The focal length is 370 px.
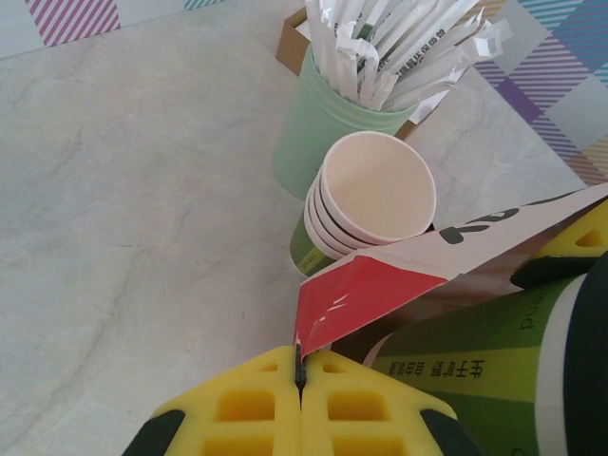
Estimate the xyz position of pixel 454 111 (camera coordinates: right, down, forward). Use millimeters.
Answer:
(233, -175, 553)

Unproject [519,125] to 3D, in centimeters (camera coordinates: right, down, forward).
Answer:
(34.6, -16.2, 58.0)

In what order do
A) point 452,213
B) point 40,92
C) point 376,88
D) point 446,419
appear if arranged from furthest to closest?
point 452,213 → point 40,92 → point 376,88 → point 446,419

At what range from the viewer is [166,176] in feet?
1.295

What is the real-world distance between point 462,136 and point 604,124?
0.245m

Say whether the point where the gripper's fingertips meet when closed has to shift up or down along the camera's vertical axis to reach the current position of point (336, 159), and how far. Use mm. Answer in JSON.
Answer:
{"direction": "up", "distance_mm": 86}

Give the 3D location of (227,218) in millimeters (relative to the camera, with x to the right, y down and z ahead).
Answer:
(-75, -12, 394)

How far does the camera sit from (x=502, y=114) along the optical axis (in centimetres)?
58.0

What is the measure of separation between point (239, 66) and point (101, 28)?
0.167 m

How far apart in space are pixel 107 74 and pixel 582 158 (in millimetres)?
726

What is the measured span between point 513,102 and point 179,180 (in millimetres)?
603

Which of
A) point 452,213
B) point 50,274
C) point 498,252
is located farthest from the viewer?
point 452,213

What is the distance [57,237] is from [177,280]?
0.116 meters

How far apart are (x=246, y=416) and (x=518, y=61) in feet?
2.439

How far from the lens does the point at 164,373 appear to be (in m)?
0.322

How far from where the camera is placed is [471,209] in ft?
1.596

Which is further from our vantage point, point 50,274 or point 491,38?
point 50,274

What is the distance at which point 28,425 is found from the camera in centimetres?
28.5

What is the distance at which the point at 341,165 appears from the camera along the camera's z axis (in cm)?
27.3

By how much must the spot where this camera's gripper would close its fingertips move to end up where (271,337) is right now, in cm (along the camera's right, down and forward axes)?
(-2.7, 6.9, 26.5)

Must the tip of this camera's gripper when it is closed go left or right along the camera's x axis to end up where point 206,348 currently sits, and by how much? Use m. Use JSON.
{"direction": "left", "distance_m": 0.085}

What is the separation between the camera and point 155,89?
43.3 cm

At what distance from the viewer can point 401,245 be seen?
104 millimetres

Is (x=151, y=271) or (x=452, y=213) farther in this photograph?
(x=452, y=213)

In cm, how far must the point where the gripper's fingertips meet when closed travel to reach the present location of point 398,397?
3.1

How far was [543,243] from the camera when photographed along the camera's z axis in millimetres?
97

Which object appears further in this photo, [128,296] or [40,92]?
[40,92]
